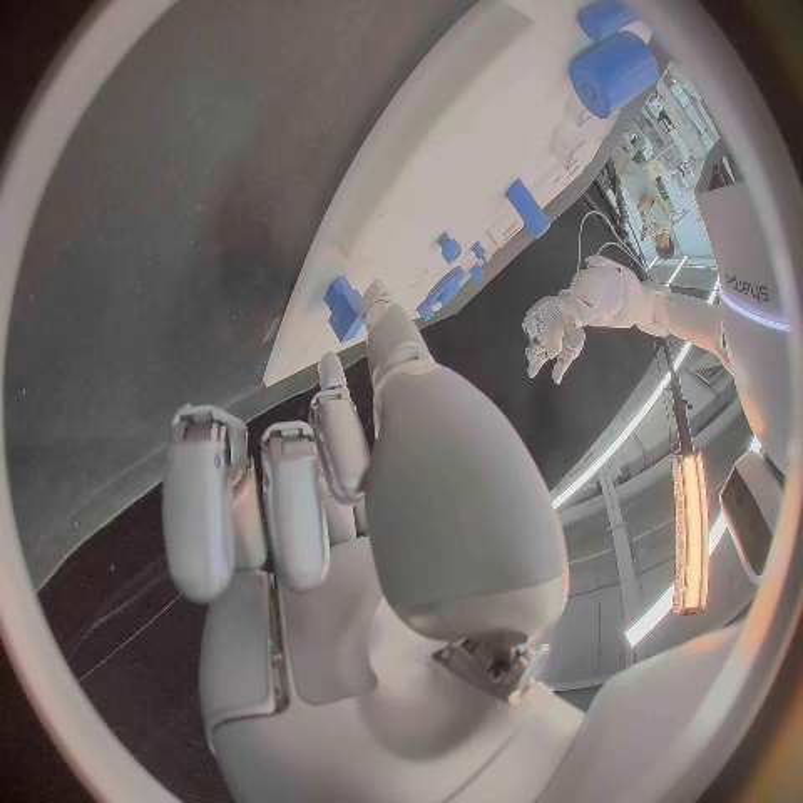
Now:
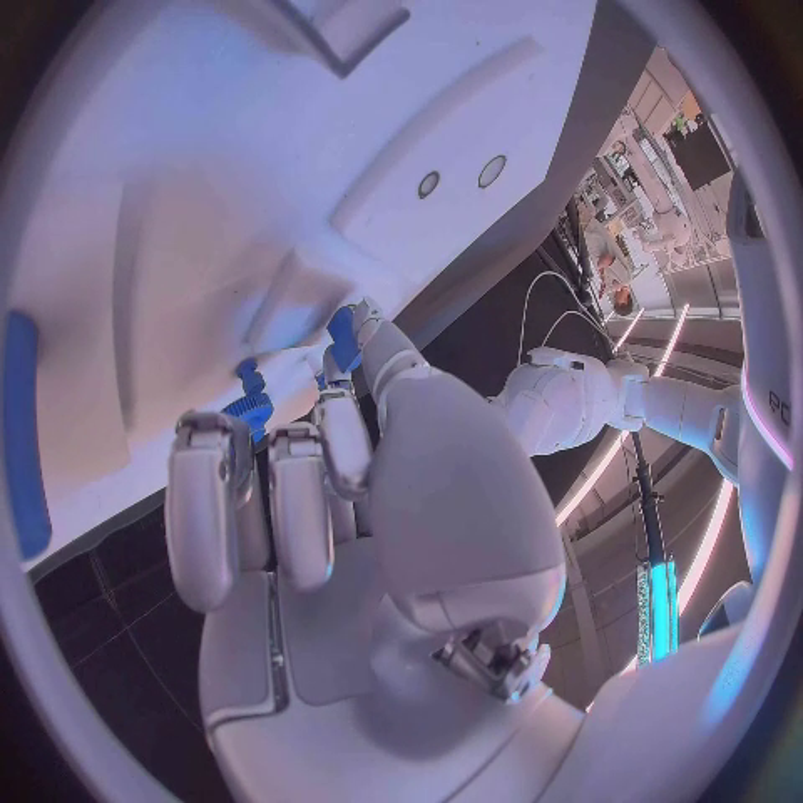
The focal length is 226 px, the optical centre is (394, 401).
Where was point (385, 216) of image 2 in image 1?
[541, 187]
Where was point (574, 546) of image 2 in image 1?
[616, 490]
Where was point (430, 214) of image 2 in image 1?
[549, 186]
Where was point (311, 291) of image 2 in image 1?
[513, 211]
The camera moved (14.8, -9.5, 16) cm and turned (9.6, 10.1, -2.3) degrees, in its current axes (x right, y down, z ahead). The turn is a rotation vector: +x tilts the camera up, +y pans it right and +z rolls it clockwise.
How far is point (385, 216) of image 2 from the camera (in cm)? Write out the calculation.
Match in image 1: (541, 187)
Lens distortion: too large to triangulate
Estimated depth: about 8.9 cm
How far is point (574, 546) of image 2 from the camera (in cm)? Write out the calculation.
Match in image 1: (616, 490)
Lens distortion: too large to triangulate
Estimated depth: about 206.4 cm
